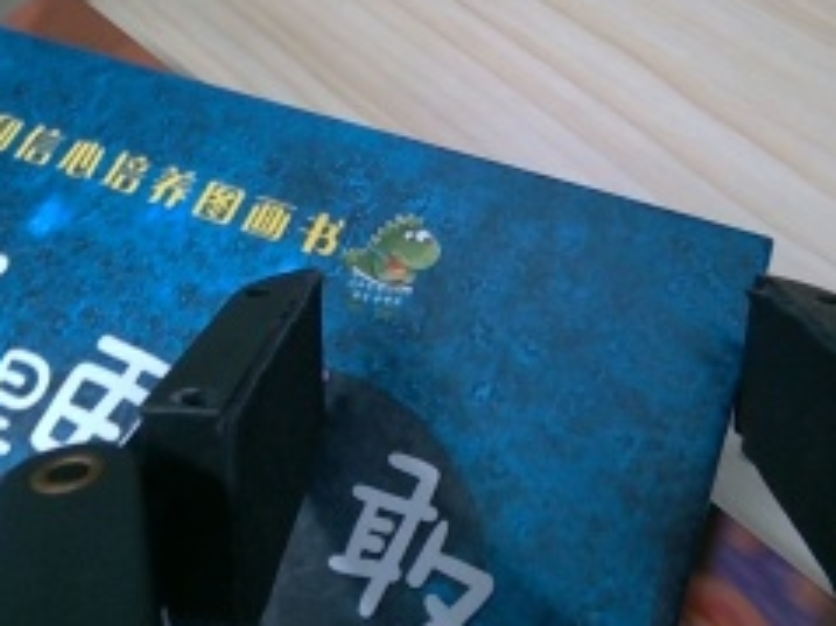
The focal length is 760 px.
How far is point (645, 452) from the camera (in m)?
0.090
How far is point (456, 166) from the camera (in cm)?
11.5
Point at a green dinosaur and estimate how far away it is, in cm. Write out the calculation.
Pixel: (404, 250)
Endpoints: (370, 275), (424, 230)
Apparent size = sqrt((424 - 370)^2 + (275 - 230)^2) = 70 px
True size: about 1.0 cm
Depth = focal length * true size / apparent size = 760 * 1.0 / 70 = 10.9 cm
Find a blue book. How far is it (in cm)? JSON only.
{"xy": [8, 204], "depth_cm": 11.2}
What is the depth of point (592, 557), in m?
0.085
